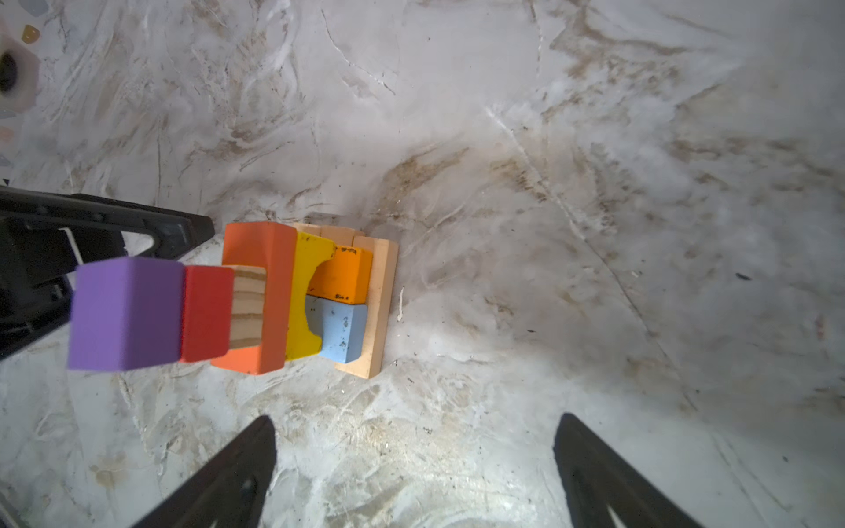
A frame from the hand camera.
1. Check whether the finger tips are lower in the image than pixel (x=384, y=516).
No.
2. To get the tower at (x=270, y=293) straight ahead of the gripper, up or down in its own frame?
The gripper should go up.
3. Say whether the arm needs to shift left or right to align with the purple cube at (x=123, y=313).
Left.
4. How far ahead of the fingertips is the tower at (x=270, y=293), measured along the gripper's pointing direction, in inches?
It's 1.7 in.
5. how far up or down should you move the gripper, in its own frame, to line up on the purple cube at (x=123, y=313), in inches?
It's 1.5 in up.
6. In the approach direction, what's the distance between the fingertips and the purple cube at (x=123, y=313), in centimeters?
Estimated 0.6 cm.
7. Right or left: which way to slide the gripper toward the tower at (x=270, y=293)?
I'm going with left.
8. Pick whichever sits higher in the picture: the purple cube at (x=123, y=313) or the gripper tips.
The purple cube at (x=123, y=313) is higher in the picture.
